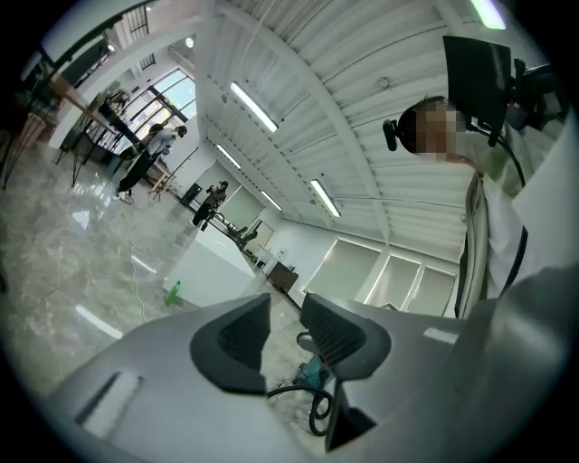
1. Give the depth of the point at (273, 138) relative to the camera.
Maybe 2.81 meters.
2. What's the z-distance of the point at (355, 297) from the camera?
Roughly 2.88 meters from the viewpoint.
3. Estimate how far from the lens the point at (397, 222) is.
I'd say 2.42 meters.
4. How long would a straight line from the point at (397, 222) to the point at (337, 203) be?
I get 1.50 meters.
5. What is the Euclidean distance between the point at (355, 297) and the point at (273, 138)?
Approximately 4.21 meters.
